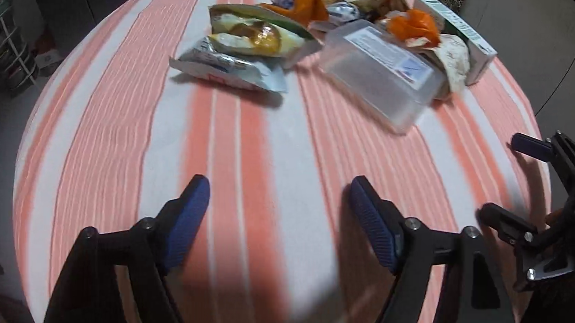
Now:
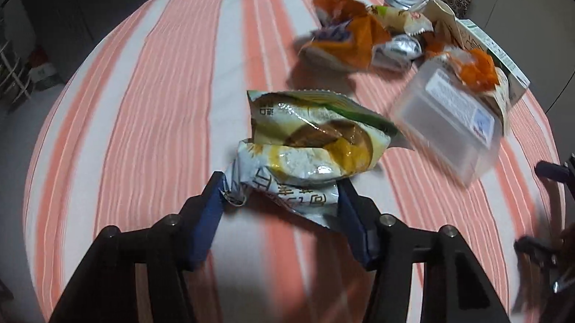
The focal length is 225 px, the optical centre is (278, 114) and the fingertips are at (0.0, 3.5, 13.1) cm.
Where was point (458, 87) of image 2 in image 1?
[391, 41]
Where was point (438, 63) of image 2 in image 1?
[375, 24]
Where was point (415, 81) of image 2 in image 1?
[337, 33]
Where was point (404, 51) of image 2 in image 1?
[340, 13]
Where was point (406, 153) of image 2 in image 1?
[327, 95]
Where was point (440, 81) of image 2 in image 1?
[367, 34]
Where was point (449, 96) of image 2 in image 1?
[373, 45]
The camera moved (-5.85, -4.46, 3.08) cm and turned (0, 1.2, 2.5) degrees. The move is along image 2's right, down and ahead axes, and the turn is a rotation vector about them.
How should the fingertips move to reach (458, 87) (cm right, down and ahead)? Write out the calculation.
Match in image 1: (391, 41)
Lens distortion: too large to triangulate
Depth by eye ≈ 13.6 cm
Right of the camera ≈ 14.5 cm
Down from the camera ≈ -2.2 cm
Offset = (right, down, depth) − fingertips = (14.5, -2.2, 13.6) − (0.0, 3.5, 13.1) = (14.5, -5.7, 0.5) cm
Between the fingers? no
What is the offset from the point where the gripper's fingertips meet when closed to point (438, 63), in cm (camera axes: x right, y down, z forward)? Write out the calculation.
Match in image 1: (375, 24)
Lens distortion: too large to triangulate
Depth by eye ≈ 15.0 cm
Right of the camera ≈ 13.5 cm
Down from the camera ≈ -4.4 cm
Offset = (right, down, depth) − fingertips = (13.5, -4.4, 15.0) − (0.0, 3.5, 13.1) = (13.5, -7.9, 1.9) cm
Between the fingers? no
